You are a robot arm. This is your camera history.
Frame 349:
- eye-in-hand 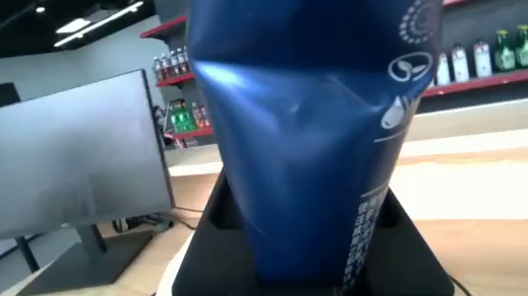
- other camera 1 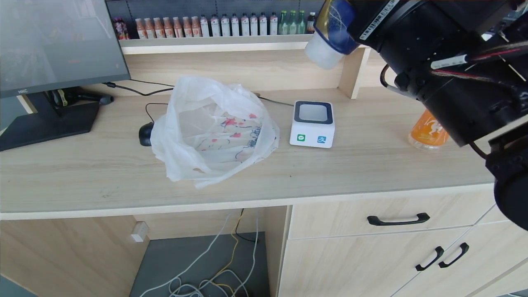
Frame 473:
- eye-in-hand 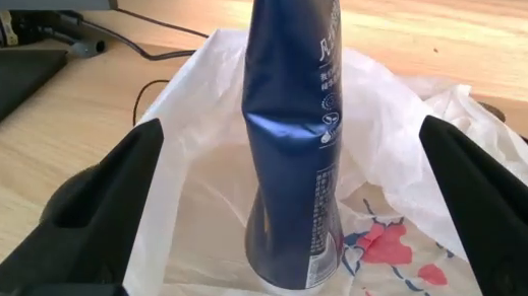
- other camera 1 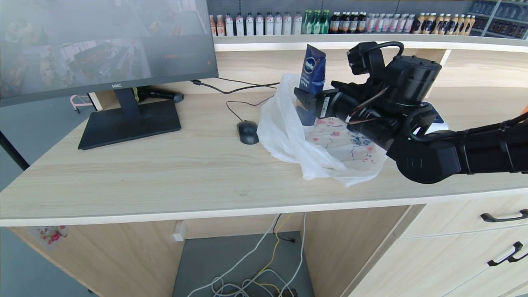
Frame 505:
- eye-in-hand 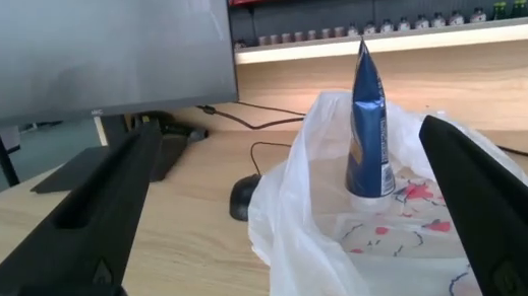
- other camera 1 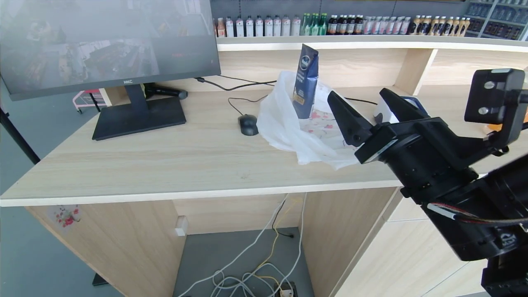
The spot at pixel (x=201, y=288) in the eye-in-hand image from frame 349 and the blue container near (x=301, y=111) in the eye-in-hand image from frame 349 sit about four centimetres from each other.
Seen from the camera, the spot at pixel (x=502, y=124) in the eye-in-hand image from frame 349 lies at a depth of forty-one centimetres.
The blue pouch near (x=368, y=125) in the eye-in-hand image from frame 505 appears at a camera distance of thirty-four centimetres.
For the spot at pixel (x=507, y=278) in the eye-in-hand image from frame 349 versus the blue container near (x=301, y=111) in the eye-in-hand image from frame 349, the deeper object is the spot at pixel (x=507, y=278) in the eye-in-hand image from frame 349.
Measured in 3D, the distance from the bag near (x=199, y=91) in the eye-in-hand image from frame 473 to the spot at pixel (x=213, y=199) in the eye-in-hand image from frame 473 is nine centimetres.
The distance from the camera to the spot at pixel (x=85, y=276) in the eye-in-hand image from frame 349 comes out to seventy-two centimetres.
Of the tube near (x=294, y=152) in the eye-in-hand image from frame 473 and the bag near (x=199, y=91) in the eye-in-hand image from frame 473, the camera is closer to the tube.
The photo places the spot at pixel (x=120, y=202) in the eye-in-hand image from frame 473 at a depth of nine centimetres.
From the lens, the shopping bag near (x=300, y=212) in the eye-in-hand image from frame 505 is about twenty-nine centimetres away.
